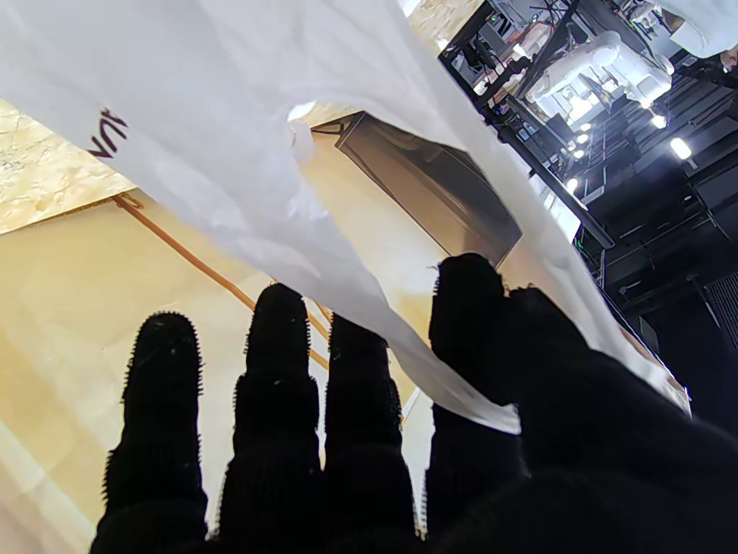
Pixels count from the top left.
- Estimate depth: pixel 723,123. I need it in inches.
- Approx. 114.6 inches.
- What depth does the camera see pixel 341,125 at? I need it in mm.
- Approx. 822 millimeters.
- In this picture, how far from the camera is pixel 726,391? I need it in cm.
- Approx. 189.4 centimeters.
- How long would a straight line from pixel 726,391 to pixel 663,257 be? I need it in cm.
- Approx. 105.1 centimeters.
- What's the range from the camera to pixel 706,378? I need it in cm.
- Approx. 200.7 centimeters.
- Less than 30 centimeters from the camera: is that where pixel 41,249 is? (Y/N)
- N.
